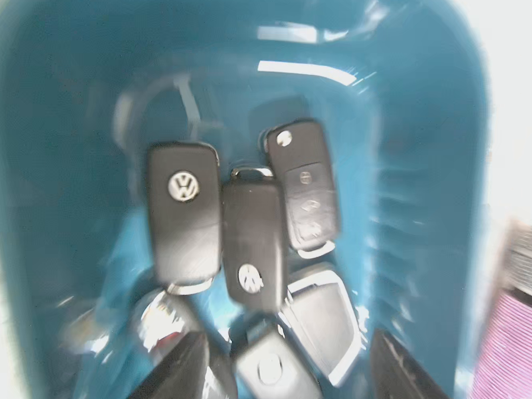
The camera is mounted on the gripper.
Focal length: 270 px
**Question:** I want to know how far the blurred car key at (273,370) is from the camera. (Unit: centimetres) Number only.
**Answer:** 14.4

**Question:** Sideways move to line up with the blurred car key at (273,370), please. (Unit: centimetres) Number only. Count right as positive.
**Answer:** -0.9

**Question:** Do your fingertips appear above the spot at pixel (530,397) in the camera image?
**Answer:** yes

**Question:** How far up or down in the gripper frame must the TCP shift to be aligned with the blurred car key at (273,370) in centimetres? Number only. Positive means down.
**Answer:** 5.9

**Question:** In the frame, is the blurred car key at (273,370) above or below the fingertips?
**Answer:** below

